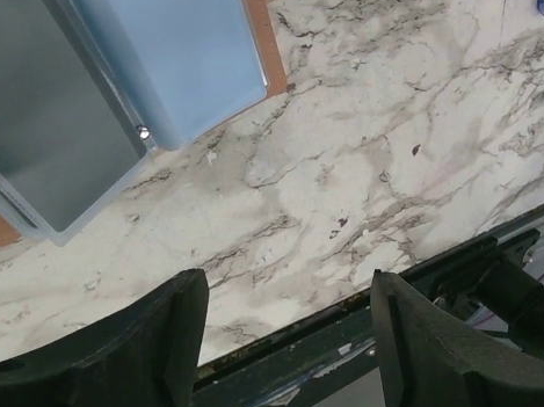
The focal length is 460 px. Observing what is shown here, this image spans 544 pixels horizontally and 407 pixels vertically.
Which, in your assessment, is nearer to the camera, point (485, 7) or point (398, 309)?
point (398, 309)

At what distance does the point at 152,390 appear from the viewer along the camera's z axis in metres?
0.098

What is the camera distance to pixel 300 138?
27.9 centimetres

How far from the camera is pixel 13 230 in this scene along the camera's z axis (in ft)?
0.695

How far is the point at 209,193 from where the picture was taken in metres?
0.264

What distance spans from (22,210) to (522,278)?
50.6 centimetres

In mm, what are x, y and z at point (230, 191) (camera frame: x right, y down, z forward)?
(-24, -7, 271)

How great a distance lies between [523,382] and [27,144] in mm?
175

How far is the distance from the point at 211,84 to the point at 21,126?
3.17 inches

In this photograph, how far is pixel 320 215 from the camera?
0.326 metres

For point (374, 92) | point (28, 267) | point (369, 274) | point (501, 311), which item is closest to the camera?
point (28, 267)

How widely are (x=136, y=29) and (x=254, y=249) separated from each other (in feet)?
0.538

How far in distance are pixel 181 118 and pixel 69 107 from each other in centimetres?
4.8

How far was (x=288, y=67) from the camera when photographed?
0.247m

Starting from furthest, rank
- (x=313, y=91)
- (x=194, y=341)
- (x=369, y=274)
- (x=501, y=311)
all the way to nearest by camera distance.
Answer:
(x=501, y=311) → (x=369, y=274) → (x=313, y=91) → (x=194, y=341)

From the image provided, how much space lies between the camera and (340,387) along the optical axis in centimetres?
49.5

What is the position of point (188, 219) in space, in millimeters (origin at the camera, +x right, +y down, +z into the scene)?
(-47, 10, 266)

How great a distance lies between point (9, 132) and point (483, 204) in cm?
42.3

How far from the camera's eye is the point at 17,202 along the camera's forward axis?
17.6 cm

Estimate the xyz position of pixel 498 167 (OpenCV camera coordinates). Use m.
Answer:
(0.223, -0.036, 0.431)

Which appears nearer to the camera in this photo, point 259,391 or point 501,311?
point 259,391

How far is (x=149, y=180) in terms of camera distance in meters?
0.239
